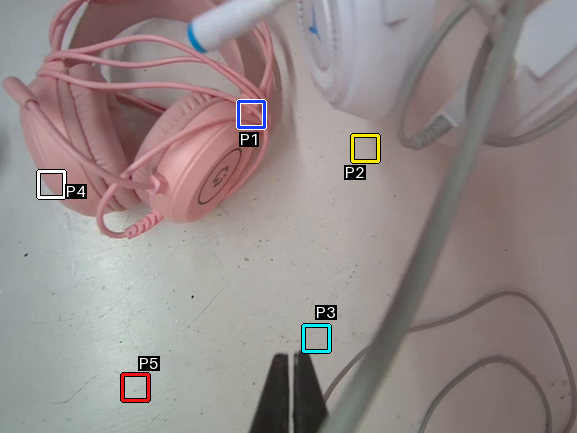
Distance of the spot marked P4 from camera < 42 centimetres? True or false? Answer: true
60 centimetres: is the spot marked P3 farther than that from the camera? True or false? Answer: false
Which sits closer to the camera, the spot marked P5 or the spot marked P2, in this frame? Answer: the spot marked P5
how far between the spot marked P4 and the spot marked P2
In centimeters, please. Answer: 26.6 centimetres
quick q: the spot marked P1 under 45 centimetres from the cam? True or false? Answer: true
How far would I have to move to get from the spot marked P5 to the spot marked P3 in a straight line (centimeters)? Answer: 16.1 centimetres
